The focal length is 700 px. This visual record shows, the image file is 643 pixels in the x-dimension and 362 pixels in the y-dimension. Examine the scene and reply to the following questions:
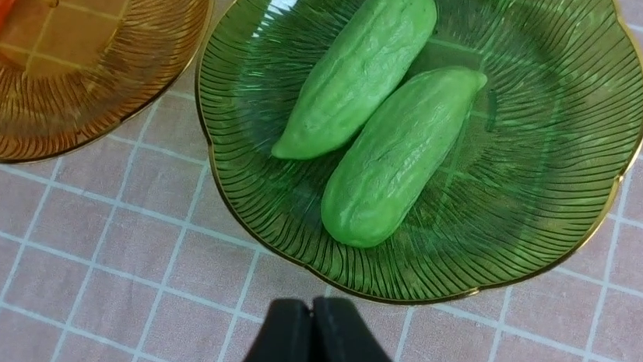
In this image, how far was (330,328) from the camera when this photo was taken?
10.3 centimetres

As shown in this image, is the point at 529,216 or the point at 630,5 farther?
the point at 630,5

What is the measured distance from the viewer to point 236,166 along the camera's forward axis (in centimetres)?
41.1

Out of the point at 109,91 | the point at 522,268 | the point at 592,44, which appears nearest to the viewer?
the point at 522,268

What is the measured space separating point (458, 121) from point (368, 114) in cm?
5.0

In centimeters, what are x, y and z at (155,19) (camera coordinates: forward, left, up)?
(46.5, 11.1, 10.8)

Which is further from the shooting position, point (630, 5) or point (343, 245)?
point (630, 5)

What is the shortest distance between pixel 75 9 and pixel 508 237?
12.50 inches

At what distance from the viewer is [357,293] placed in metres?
0.379

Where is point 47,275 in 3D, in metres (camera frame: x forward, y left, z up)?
(0.429, 0.168, -0.058)

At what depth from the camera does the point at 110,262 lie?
427mm

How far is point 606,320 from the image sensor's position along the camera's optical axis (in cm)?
39.8

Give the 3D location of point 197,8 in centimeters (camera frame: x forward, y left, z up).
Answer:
(45.1, 8.0, 11.2)

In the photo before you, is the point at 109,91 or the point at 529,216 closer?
the point at 529,216

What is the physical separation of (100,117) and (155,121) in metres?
0.034

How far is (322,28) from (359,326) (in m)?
0.368

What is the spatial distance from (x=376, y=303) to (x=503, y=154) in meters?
0.116

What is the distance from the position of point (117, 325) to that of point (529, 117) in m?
0.276

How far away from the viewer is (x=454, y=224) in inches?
16.32

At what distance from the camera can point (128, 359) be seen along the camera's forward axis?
41.3 cm

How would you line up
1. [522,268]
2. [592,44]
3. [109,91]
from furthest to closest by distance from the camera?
[109,91]
[592,44]
[522,268]

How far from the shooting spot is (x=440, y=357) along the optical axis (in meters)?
0.399

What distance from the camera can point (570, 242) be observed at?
37.5 centimetres
